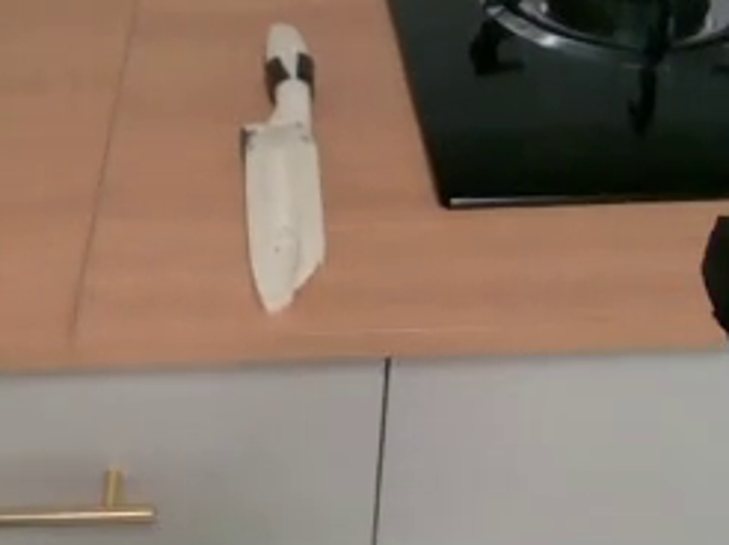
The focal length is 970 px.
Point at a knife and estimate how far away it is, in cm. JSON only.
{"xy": [280, 202], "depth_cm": 52.6}
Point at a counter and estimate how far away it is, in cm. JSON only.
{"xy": [22, 108], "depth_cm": 63.0}
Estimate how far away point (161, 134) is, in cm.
60.1
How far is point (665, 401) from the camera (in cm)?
52.3
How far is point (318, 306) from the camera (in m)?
0.483
